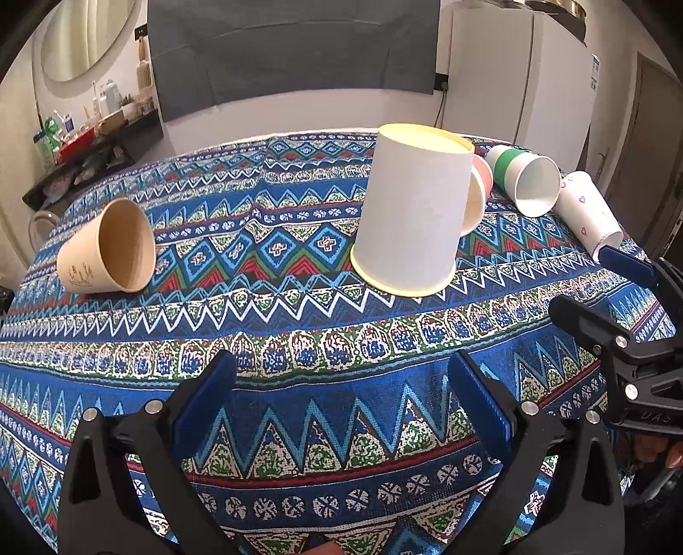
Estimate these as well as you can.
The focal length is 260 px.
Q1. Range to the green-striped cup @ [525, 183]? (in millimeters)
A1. 267

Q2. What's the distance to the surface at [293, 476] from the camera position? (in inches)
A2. 3.7

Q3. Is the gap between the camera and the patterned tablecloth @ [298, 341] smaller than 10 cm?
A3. No.

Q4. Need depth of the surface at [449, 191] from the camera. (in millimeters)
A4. 121

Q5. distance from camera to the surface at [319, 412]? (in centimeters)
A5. 11.6

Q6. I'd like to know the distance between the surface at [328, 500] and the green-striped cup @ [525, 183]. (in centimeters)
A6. 38.0

